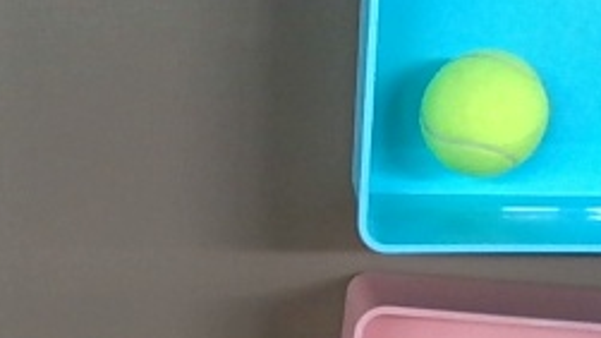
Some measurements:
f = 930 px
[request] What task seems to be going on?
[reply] It looks like a ball is being picked from or placed into a tray, perhaps for sorting.
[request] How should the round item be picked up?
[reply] Grip its sides gently so it doesn't roll.
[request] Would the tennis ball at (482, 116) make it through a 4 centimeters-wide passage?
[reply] No.
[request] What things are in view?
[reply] A yellow-green tennis ball in a blue tray, and part of a pink tray, on a grey-brown surface.
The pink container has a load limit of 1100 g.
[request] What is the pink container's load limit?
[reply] 1100 g
